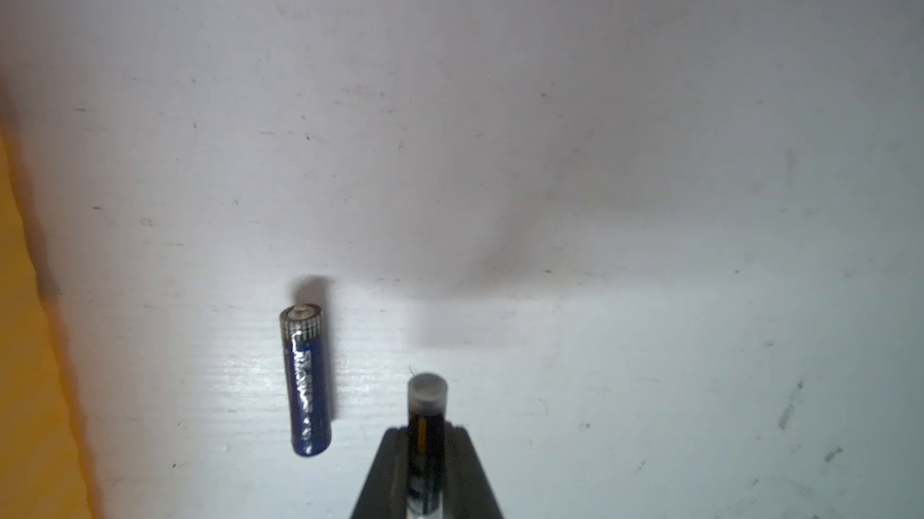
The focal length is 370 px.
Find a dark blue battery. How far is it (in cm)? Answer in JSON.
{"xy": [301, 317], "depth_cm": 11.4}
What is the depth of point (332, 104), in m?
0.108
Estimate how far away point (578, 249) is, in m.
0.124
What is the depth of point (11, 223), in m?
0.103
